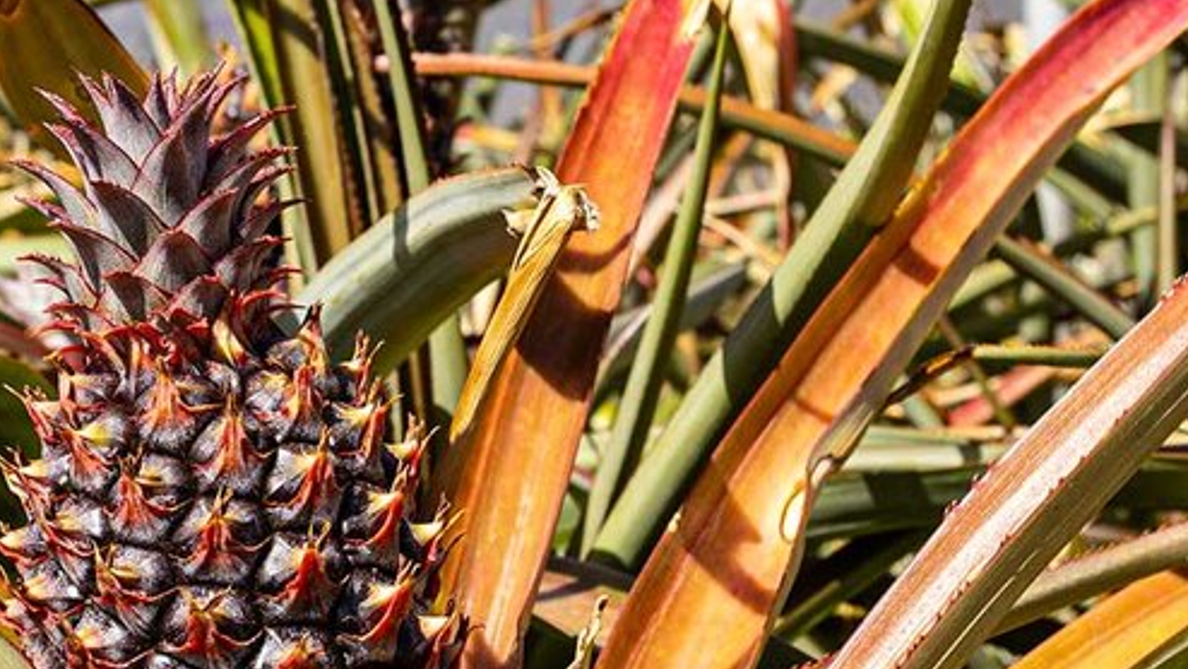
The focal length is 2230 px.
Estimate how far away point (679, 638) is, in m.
0.647
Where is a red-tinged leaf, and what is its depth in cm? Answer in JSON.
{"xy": [602, 253], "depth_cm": 68.4}
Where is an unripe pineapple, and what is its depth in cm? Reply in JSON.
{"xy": [217, 506], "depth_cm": 54.9}
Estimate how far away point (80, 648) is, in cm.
56.3
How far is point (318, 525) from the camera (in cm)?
55.3
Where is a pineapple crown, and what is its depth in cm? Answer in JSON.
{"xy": [167, 217], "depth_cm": 57.7}
